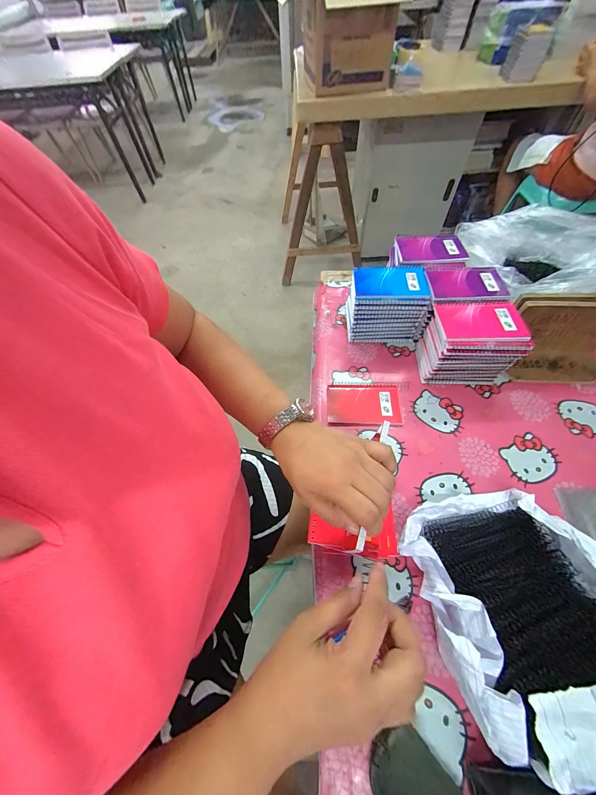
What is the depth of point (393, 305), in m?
0.524
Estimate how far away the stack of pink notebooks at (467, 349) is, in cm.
51.6
